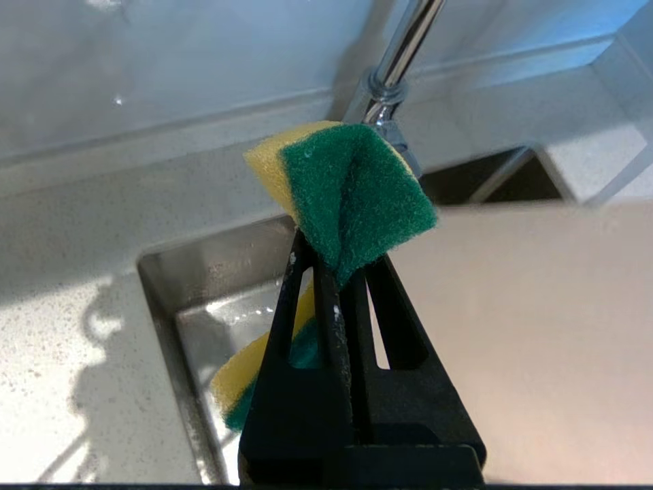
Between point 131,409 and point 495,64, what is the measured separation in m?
0.580

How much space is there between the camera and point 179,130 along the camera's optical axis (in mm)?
440

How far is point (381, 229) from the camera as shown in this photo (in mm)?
91

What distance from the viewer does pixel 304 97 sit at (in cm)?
48.4

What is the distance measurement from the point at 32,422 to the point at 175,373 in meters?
0.117

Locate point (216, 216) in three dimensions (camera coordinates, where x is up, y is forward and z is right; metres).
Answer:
(0.029, 0.454, -0.113)

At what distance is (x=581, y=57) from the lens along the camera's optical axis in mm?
663

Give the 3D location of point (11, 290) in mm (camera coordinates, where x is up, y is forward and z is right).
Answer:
(-41, 375, -279)

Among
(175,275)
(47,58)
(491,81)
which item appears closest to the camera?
(47,58)

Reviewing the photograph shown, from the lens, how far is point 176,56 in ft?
1.217

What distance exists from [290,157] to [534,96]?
65.4 centimetres

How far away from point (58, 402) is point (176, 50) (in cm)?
31.0

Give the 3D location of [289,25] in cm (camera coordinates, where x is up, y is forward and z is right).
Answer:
(19.5, 39.7, -3.3)

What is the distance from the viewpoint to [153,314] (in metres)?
0.407

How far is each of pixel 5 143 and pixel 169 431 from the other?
286mm

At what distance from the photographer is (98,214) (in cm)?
42.2

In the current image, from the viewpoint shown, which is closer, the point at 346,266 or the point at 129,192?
the point at 346,266

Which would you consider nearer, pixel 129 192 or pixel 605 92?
pixel 129 192

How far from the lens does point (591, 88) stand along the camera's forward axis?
67.3 centimetres

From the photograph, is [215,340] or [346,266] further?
[215,340]

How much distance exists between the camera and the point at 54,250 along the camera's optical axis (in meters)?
0.398

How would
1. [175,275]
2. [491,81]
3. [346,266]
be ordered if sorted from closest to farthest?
[346,266] < [175,275] < [491,81]

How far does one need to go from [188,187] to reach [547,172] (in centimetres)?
45.1
